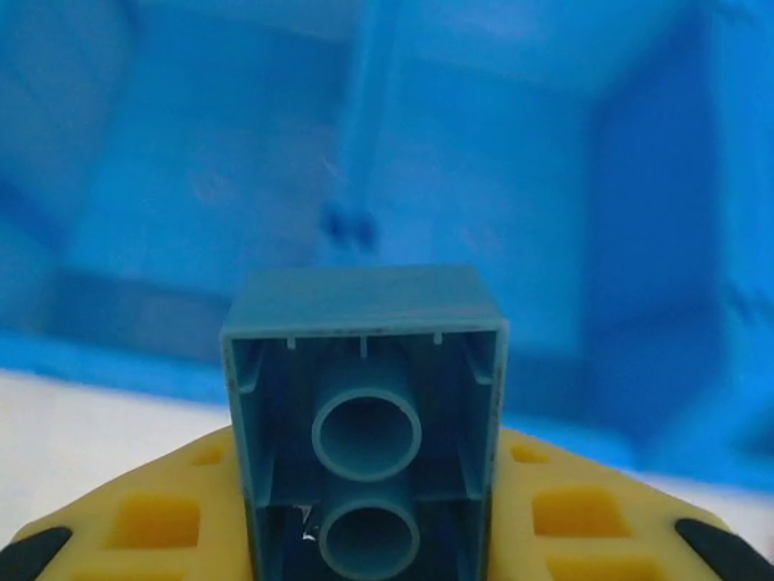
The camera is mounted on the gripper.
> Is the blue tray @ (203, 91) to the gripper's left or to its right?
Left.
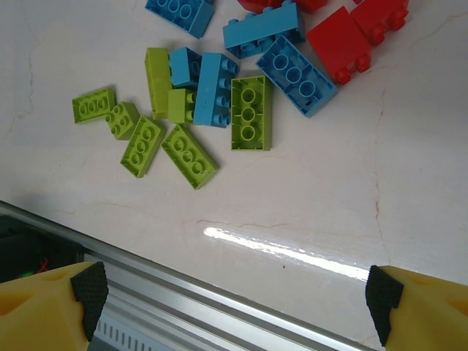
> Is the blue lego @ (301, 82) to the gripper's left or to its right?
Right.
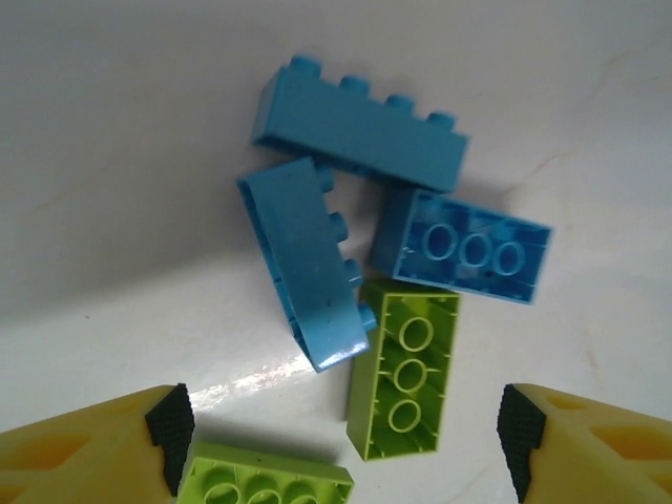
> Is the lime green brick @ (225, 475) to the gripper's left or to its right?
Left.
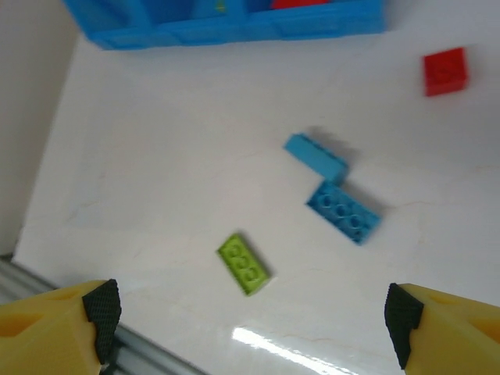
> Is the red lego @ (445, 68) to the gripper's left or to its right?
Right.
